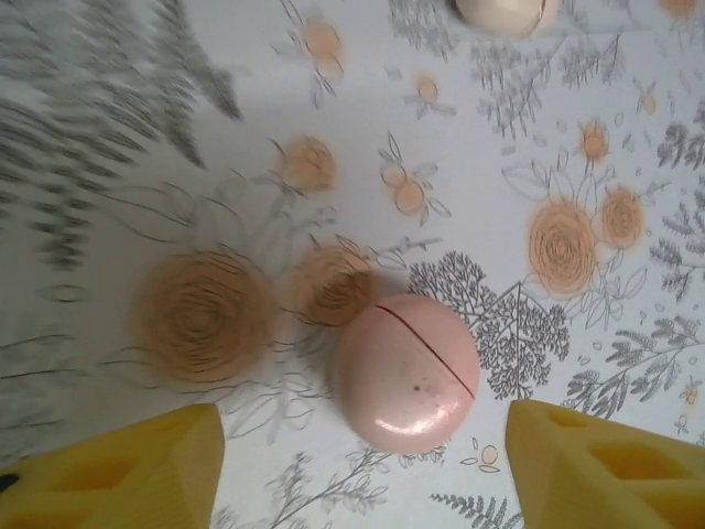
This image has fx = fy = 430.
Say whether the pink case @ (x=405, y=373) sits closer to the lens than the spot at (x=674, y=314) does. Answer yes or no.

Yes

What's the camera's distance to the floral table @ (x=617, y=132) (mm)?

203 millimetres or so.

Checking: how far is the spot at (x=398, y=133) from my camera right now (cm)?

15.5 centimetres, roughly.

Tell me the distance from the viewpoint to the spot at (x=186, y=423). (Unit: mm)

Roughly 79 millimetres from the viewpoint.

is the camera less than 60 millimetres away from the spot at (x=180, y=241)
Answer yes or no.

No

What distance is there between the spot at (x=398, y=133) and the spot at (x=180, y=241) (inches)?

About 3.3 inches.

